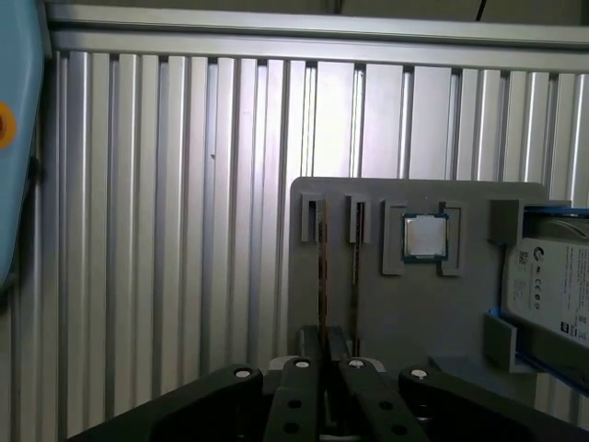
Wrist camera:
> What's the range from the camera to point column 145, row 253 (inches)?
Roughly 11.7 in.
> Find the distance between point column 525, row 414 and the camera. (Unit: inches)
I'd estimate 3.2 in.
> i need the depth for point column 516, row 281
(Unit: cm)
Its depth is about 26.8 cm.
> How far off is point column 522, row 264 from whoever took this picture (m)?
It's 0.263 m away.
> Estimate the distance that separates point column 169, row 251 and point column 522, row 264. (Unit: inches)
Best guess: 10.6 in.
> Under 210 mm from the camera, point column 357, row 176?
No.
